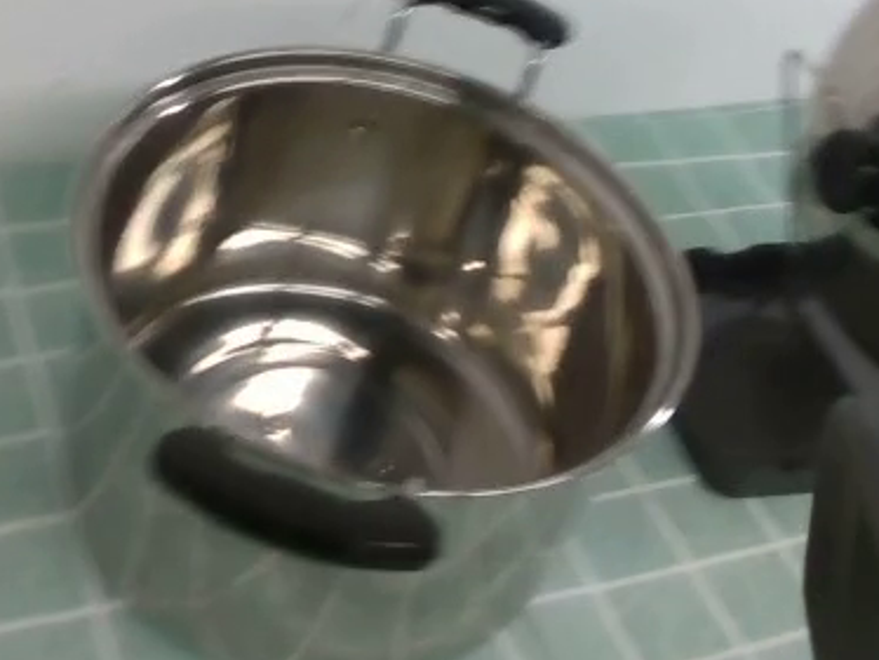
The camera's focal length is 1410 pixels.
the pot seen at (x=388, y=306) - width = 239 mm
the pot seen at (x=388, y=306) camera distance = 641 mm
